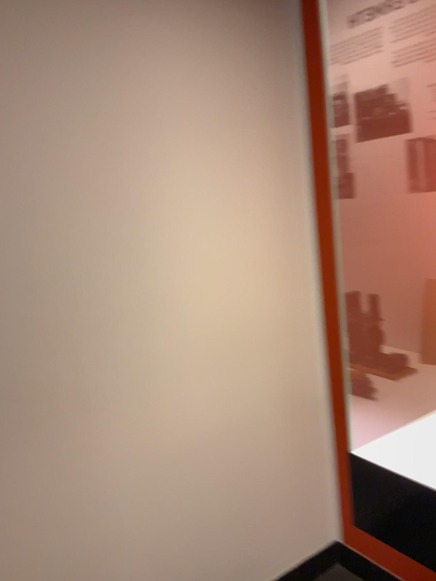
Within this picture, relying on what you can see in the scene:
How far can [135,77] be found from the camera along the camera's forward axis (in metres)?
1.44

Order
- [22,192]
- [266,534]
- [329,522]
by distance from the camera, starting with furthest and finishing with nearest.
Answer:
[329,522] > [266,534] > [22,192]

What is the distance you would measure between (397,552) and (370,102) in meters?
1.16

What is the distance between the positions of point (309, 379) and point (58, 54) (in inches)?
50.2

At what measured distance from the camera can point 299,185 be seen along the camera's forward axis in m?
1.80

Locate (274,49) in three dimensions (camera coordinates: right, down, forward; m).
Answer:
(0.18, -0.76, 1.69)

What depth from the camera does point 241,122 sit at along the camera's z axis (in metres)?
1.65

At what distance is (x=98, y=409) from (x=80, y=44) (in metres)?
0.94

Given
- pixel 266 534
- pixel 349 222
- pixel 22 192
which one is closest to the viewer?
pixel 22 192

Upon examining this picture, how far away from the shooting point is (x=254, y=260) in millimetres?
1717

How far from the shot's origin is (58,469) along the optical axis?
141 centimetres

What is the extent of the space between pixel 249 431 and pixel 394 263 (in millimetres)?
707

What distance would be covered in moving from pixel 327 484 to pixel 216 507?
1.55 feet

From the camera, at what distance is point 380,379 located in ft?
5.57

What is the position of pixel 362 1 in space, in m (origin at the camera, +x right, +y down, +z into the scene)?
(0.41, -0.81, 1.50)

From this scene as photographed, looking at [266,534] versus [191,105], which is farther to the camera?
[266,534]

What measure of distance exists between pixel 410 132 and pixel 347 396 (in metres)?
0.86

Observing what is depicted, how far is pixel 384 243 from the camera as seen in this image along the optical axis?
160 centimetres

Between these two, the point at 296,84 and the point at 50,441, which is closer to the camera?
the point at 50,441

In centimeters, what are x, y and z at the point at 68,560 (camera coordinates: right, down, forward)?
(-40, 71, 145)

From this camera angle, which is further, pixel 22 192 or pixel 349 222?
pixel 349 222

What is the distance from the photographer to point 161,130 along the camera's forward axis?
1.50 metres

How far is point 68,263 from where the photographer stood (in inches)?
54.4
